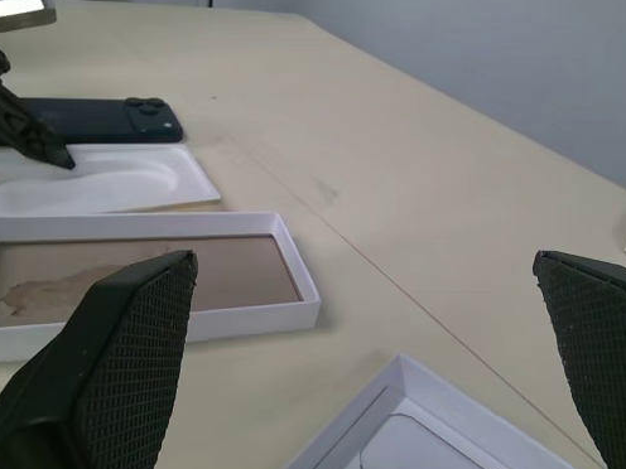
The picture puts the surface at x=91, y=225 at a depth of 31.4 cm.
Measured in 3D, the distance from the surface at x=425, y=346 to the surface at x=622, y=419 is 23.1 cm.
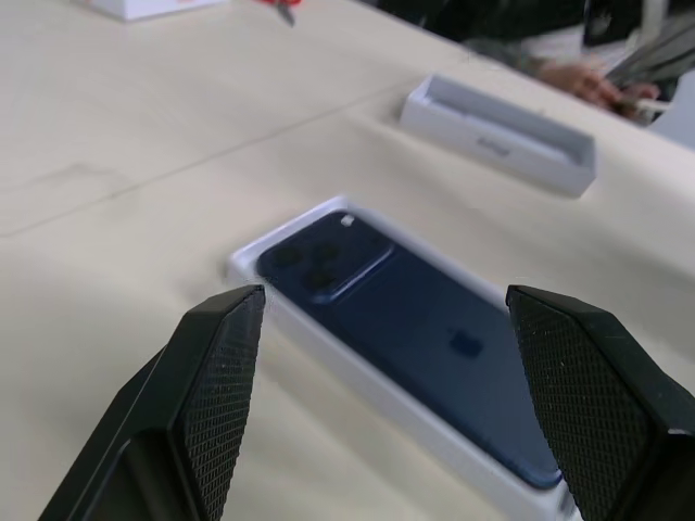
The picture puts the surface at x=213, y=415 at a depth of 6.8 cm.
Measured in 3D, the distance from the surface at x=213, y=415 to the surface at x=675, y=406 is 6.8 cm.
